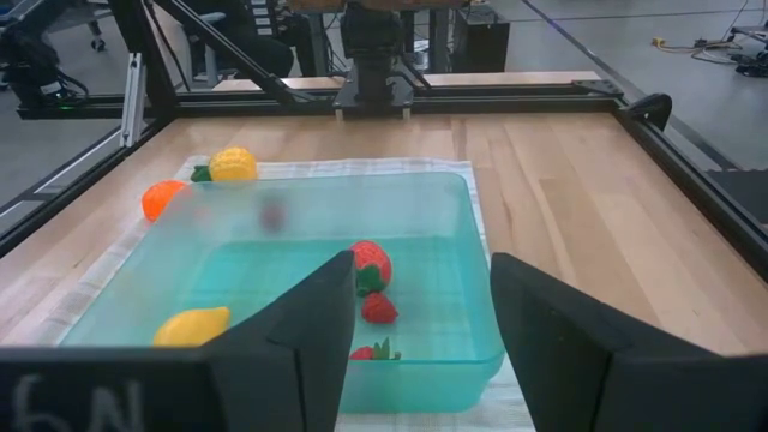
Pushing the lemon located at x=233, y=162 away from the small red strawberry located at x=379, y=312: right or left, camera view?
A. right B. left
B
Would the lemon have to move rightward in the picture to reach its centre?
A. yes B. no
A
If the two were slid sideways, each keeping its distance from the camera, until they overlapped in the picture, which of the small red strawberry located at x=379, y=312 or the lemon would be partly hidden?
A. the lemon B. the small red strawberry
A
